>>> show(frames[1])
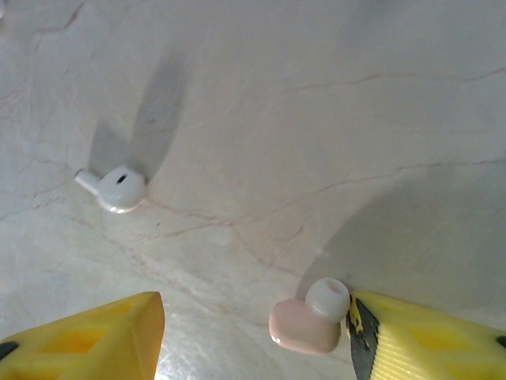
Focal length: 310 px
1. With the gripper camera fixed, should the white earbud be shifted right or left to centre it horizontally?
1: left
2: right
2
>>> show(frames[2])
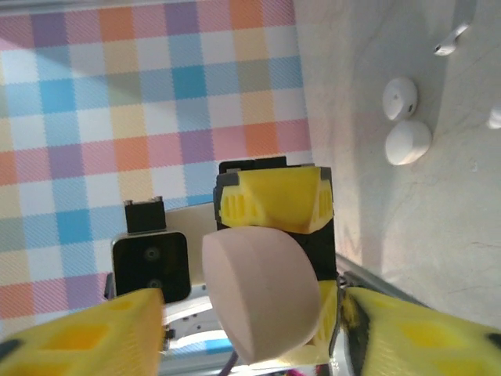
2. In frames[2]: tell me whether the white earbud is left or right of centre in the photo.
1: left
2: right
2
